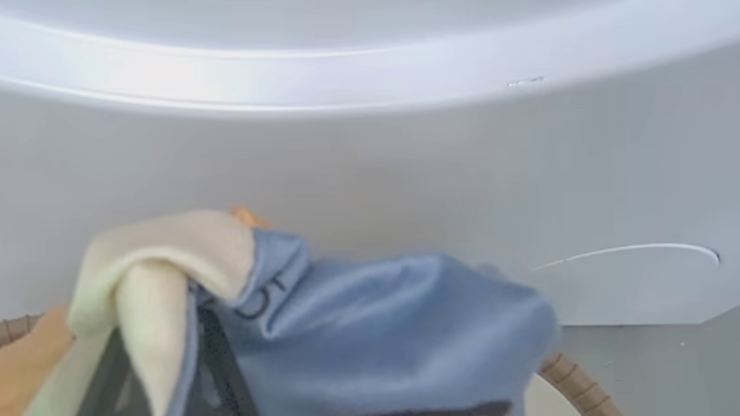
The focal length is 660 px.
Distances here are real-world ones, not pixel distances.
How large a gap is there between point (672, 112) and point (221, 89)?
5.14 inches

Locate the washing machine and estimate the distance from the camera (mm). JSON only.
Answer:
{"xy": [189, 145], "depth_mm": 184}

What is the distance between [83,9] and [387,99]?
8.7 centimetres

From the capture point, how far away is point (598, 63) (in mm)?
196

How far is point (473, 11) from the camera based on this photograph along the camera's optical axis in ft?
0.607

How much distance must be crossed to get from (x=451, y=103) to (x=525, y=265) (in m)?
0.131

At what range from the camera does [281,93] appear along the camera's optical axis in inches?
7.25

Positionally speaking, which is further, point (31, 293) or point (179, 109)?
point (31, 293)

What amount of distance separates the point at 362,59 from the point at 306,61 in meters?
0.016

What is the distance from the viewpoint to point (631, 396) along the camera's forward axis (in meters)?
0.421

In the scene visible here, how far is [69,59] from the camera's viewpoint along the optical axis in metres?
0.160

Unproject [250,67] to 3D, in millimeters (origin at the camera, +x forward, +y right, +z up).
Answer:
(180, -33, 39)

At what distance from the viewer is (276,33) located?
0.176 m

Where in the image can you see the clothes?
(401,342)

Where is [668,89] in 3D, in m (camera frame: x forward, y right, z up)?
(0.206, 0.079, 0.033)

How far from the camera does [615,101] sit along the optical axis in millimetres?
206

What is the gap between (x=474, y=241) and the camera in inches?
10.81
